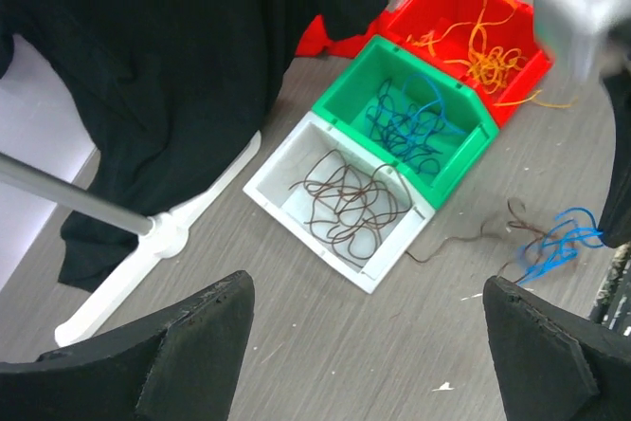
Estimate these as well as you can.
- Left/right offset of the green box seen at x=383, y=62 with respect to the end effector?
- 15 millimetres to the right
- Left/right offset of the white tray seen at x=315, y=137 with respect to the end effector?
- 66 millimetres to the left
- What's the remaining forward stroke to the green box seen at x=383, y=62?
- 395 millimetres
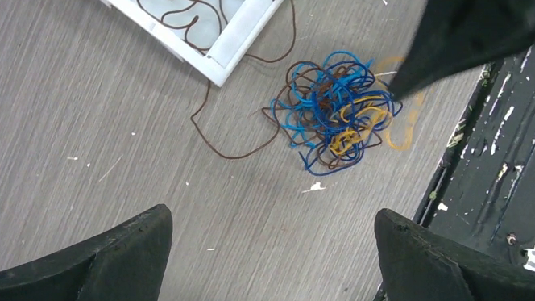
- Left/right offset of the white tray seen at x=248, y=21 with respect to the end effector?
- 23 millimetres to the left
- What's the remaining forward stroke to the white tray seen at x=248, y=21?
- 210 millimetres
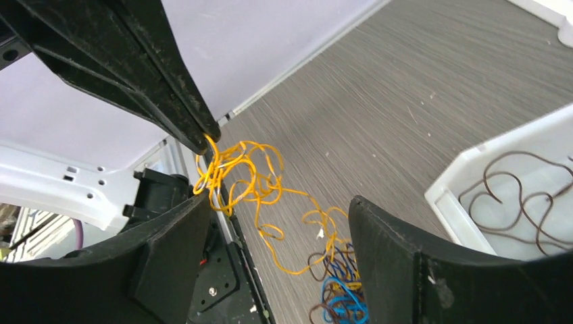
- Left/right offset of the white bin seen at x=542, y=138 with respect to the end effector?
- 232 millimetres to the right
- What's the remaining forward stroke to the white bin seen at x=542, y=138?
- 99 millimetres
